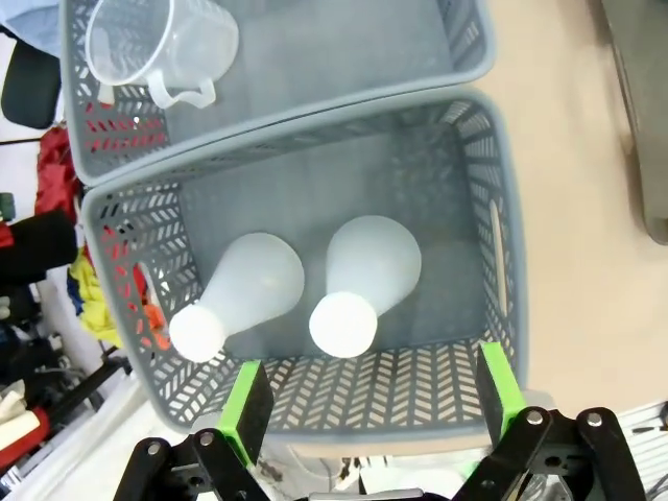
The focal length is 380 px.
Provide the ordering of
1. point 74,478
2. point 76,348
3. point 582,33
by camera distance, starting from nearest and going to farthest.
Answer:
point 582,33
point 74,478
point 76,348

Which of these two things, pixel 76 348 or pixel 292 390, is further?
pixel 76 348

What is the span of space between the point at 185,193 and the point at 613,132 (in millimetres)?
420

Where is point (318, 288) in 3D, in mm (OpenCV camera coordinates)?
(-17, 31, 360)

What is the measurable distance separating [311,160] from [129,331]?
0.22 m

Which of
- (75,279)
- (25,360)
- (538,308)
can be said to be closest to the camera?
(538,308)

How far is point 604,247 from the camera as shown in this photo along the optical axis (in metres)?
0.30

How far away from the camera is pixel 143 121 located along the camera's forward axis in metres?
0.32

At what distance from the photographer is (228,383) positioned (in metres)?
0.36

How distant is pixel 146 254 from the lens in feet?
1.05

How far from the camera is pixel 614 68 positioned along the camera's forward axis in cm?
24.5

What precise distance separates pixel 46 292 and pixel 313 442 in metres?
2.29

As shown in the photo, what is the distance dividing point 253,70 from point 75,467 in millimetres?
1526

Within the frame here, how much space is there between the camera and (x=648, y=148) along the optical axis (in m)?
0.25

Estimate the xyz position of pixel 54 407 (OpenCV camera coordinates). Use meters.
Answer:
(-1.109, 0.595, 1.112)

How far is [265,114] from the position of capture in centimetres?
32.4

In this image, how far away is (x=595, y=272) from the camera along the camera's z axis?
304mm

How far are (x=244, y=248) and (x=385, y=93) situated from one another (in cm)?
19.3

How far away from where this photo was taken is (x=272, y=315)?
0.33 m

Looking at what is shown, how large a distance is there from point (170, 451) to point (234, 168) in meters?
0.29

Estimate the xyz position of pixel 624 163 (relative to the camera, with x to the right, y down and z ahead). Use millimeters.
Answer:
(263, -85, 269)

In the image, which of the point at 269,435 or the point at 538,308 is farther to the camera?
the point at 538,308

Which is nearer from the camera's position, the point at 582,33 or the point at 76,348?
the point at 582,33
